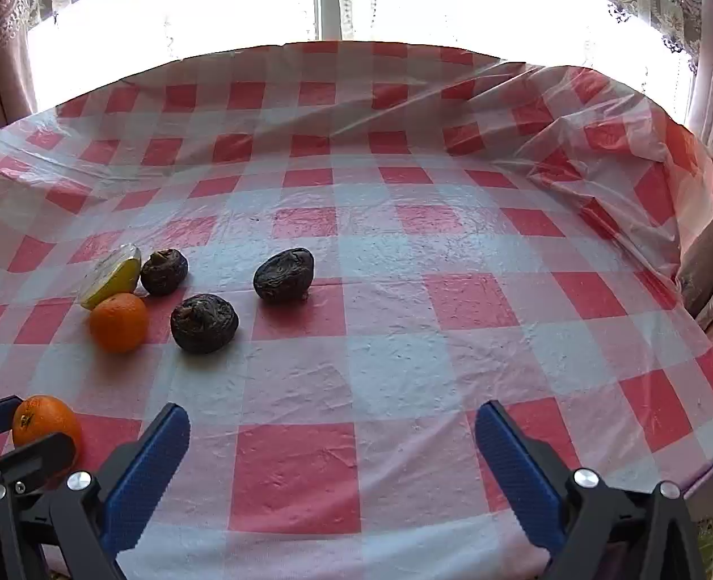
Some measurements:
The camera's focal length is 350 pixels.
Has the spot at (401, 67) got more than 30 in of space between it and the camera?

No.

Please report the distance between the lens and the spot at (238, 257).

Approximately 10.4 in.

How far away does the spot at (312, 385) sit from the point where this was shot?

Approximately 7.0 in.

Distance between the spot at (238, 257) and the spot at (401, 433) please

Approximately 7.3 in.

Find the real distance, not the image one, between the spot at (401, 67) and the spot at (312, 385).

Approximately 20.6 in.

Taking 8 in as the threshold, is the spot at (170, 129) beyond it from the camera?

Yes.

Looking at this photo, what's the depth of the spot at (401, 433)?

Approximately 6.1 in.

